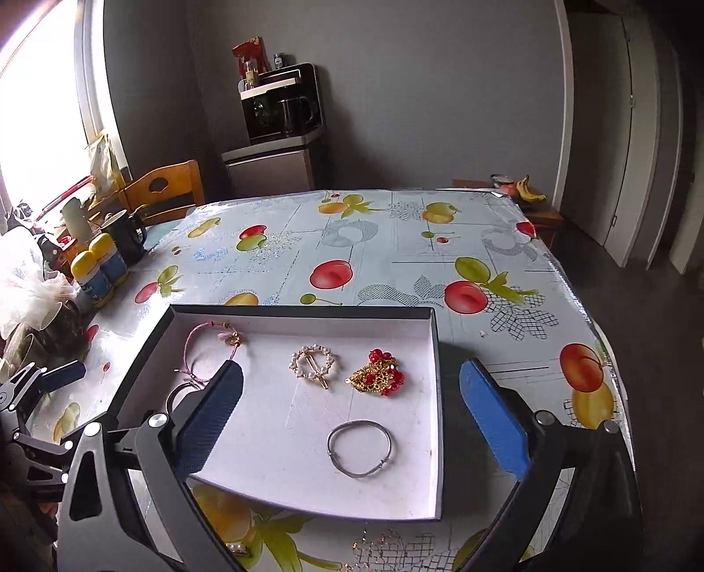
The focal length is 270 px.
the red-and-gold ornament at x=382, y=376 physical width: 32 mm
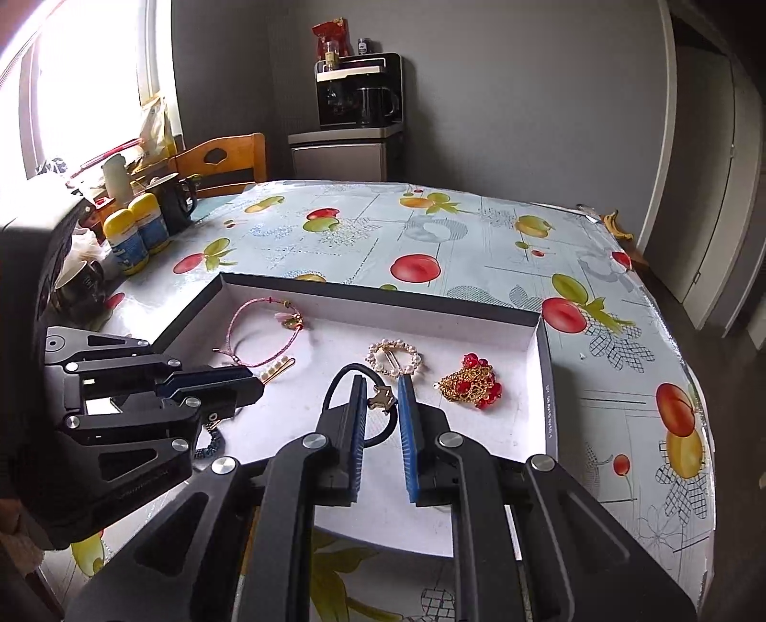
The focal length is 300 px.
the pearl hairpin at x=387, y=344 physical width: 40 mm
